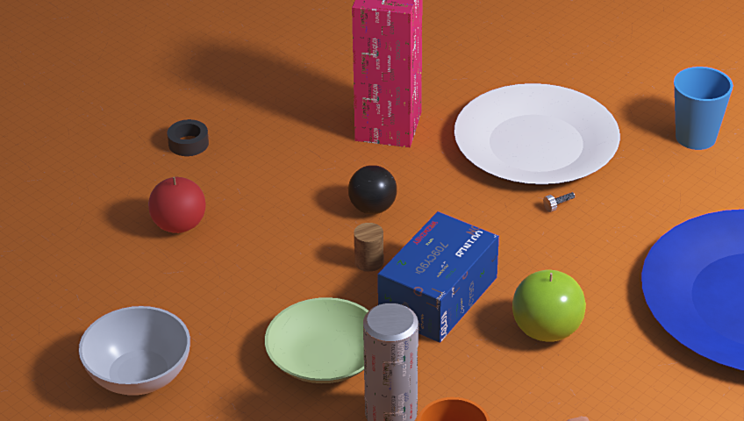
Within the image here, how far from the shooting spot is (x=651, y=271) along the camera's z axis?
186.1cm

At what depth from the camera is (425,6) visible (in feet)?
7.560

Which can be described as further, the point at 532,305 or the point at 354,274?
the point at 354,274

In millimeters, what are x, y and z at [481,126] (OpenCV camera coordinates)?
(134, -102, 2081)

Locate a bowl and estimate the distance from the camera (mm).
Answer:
(135, 349), 1798 mm

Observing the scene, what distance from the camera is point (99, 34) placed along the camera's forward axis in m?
2.262

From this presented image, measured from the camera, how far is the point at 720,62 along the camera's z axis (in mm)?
2195

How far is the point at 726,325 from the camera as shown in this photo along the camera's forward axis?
1816 mm

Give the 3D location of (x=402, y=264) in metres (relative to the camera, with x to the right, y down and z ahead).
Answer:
(0.032, 0.057, 1.810)

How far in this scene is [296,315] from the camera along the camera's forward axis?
181.6cm

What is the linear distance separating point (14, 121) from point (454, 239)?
618 mm

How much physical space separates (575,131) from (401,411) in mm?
538

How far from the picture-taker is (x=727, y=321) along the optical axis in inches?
71.72

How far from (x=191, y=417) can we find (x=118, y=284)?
0.224 metres

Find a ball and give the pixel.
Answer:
[372,189]

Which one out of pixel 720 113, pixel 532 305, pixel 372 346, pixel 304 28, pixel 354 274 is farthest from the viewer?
pixel 304 28

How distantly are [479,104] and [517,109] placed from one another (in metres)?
0.048

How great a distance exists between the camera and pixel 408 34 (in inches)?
77.17

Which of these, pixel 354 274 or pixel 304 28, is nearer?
pixel 354 274
